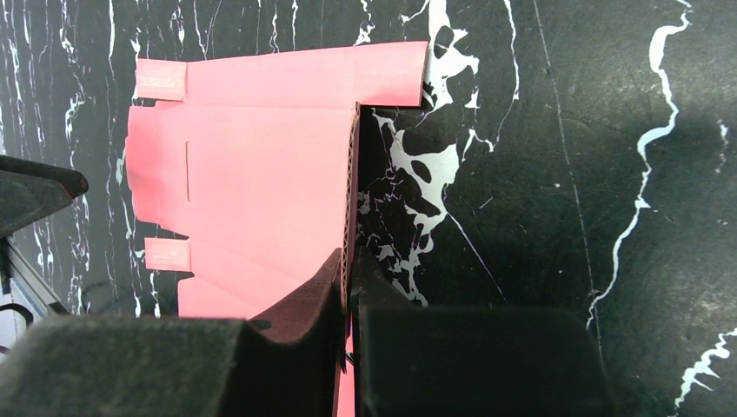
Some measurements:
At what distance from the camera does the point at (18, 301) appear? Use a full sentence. From the lens, the point at (18, 301) is about 21.8 inches away.
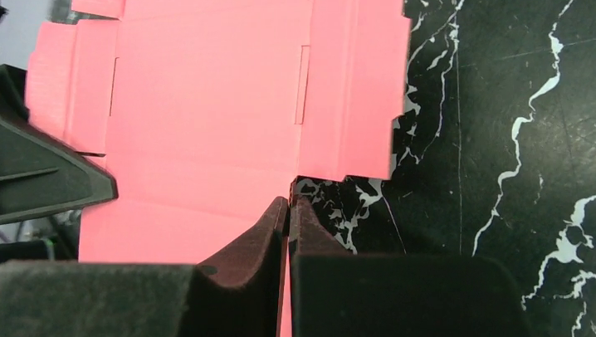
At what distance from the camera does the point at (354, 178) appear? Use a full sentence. From the lens, the point at (354, 178) is about 8.0 inches away.
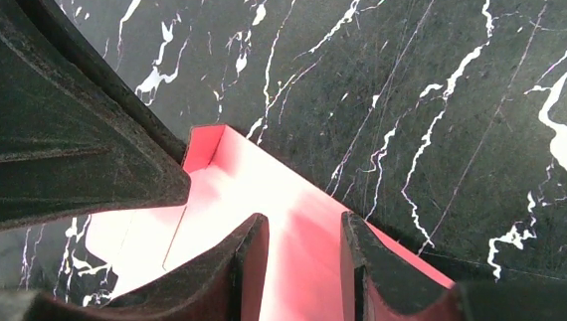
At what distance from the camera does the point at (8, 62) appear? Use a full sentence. From the lens, the point at (8, 62) is about 4.6 inches away.
